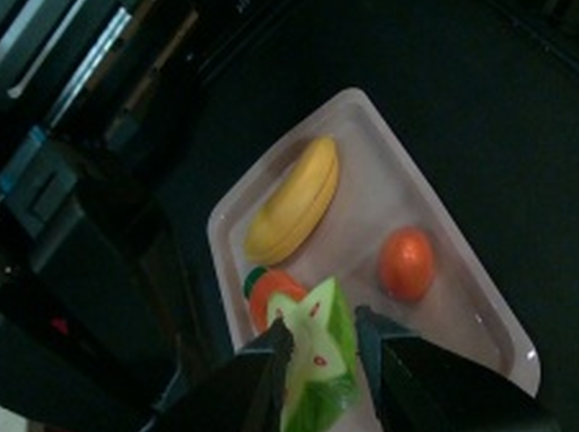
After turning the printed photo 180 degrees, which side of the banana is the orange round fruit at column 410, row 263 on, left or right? left
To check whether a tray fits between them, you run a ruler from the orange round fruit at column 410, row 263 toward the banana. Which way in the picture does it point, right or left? left
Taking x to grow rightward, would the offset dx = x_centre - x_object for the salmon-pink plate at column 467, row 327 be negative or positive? negative
